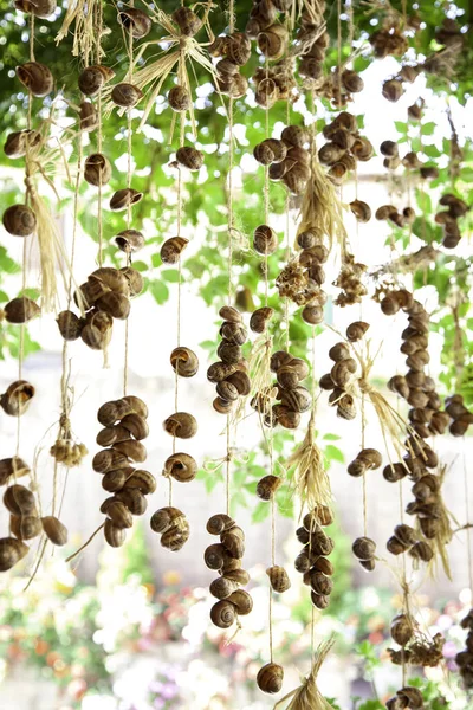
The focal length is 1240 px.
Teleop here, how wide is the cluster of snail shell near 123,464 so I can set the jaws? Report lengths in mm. 64 mm.
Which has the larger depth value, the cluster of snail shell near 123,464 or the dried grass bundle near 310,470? The dried grass bundle.
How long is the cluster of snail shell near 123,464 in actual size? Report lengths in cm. 15.2 cm.
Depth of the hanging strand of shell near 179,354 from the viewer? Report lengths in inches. 52.9 in.
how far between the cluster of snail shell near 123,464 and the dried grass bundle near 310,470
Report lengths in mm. 286 mm.
